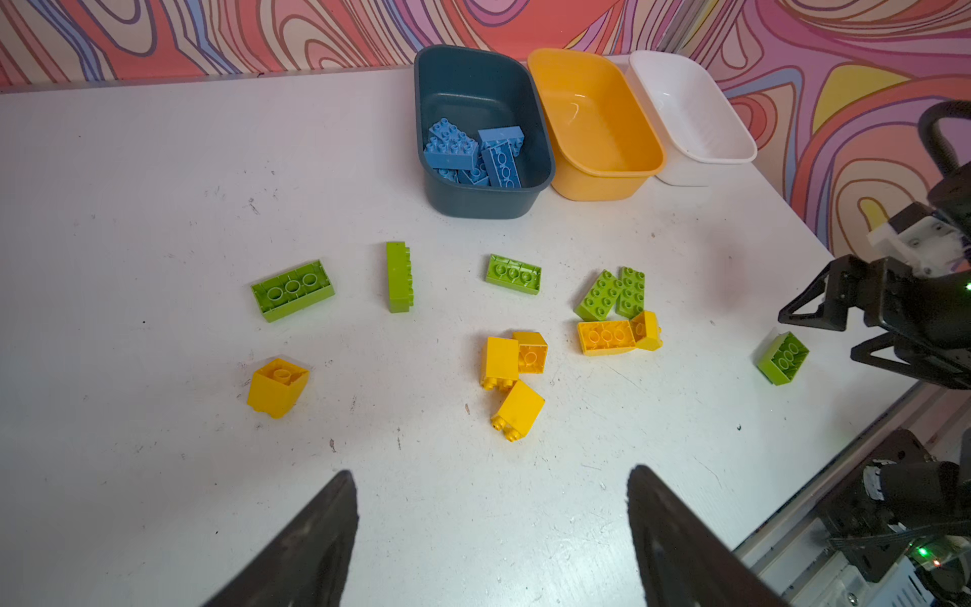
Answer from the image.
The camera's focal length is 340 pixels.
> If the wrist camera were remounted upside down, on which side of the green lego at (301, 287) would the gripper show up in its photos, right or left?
Left
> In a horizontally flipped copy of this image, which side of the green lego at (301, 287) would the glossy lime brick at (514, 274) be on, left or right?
Left
